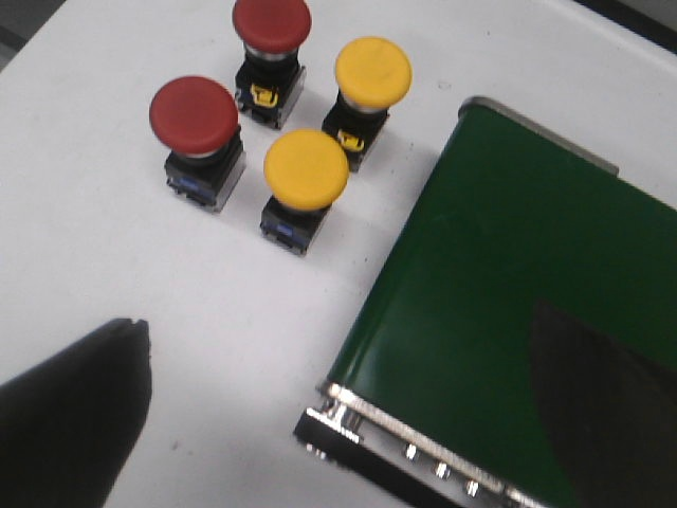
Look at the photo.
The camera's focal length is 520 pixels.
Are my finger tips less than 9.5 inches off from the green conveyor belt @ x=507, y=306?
Yes.

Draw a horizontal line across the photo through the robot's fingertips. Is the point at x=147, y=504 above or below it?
Below.

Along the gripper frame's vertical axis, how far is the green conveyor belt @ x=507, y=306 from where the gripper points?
Down 1.6 inches.

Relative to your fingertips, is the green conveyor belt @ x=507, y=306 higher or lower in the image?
Higher.

